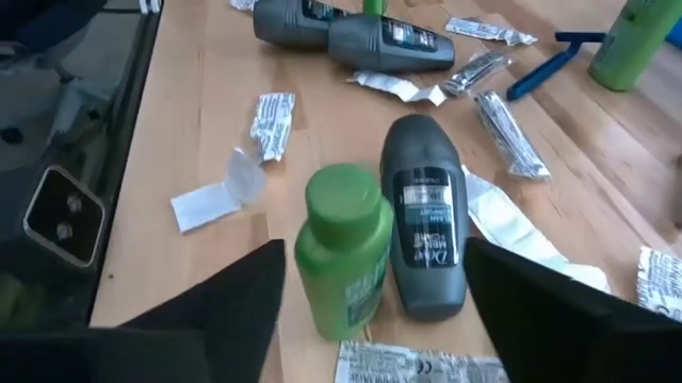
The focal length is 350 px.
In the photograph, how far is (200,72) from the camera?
0.309m

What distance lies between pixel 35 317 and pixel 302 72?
244 mm

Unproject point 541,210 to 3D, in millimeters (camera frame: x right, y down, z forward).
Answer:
(118, 11, 209)

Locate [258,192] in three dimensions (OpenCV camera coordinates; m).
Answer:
(-0.054, 0.000, 0.210)

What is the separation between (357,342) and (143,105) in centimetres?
25.3

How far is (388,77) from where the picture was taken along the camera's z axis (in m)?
0.294

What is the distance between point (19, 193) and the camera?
15.7cm

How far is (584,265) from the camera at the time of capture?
18.6 centimetres

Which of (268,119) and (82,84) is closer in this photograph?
(268,119)

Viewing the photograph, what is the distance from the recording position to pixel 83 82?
1530 mm

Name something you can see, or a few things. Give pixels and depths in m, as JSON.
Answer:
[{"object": "upright green bottle", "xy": [343, 250], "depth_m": 0.105}]

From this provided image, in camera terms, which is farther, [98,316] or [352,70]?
[352,70]

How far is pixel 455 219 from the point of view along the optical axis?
17.0cm

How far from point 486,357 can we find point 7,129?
2.075m

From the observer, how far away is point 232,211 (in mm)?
212

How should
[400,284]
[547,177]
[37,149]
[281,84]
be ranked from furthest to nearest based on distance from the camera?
1. [37,149]
2. [281,84]
3. [547,177]
4. [400,284]

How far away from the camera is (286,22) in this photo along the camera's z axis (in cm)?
29.6

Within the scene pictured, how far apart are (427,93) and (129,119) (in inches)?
9.31
